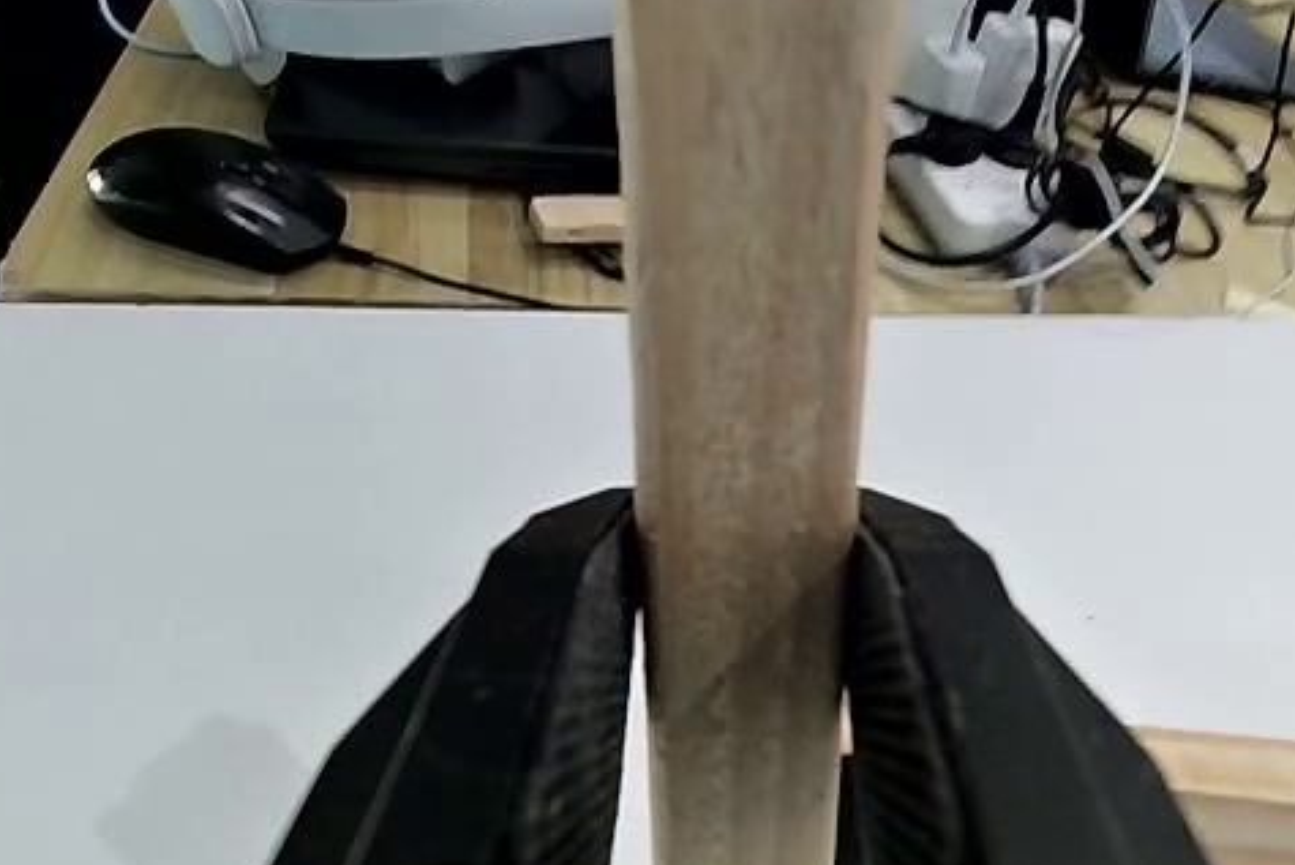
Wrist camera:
<question>Sorting detections by x ascending, would the mouse come after or before an object sitting exactly at the image centre? Format: JSON</question>
<answer>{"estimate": "before"}</answer>
<question>Suppose the picture is shown in a mirror. Does the mouse then appear on the right? Format: JSON</question>
<answer>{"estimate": "yes"}</answer>
